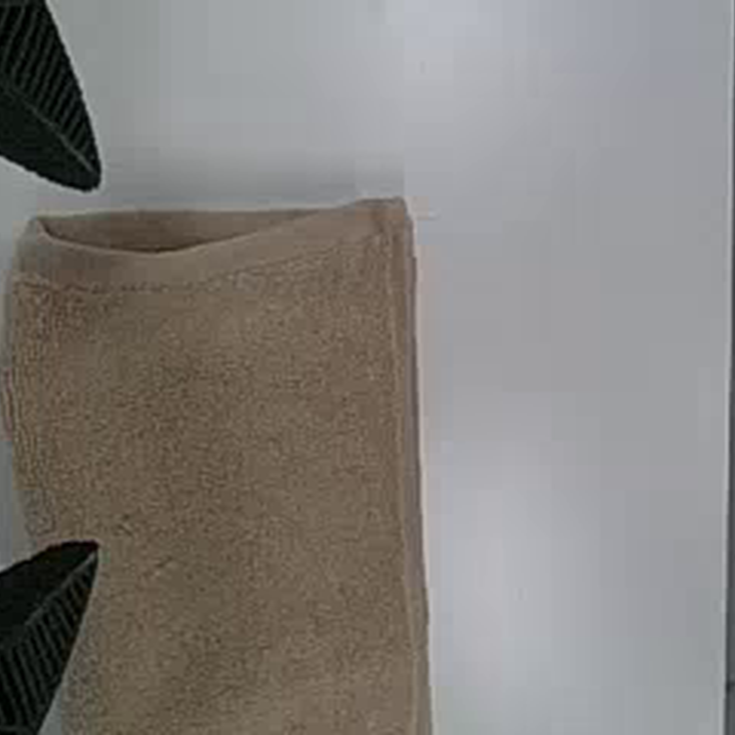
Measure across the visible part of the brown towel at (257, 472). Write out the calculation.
Physical span: about 16.6 cm
Endpoints: (19, 482), (414, 467)
Span in pixels = sqrt((414 - 19)^2 + (482 - 467)^2) = 395 px
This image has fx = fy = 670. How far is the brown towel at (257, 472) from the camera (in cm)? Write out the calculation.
Depth = focal length * physical span / span in pixels = 670 * 16.6 / 395 = 28.2 cm
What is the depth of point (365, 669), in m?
0.316
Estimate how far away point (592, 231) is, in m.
0.349
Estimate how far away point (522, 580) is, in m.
0.363
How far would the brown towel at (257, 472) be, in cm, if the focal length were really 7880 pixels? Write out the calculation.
Depth = focal length * physical span / span in pixels = 7880 * 16.6 / 395 = 331.2 cm
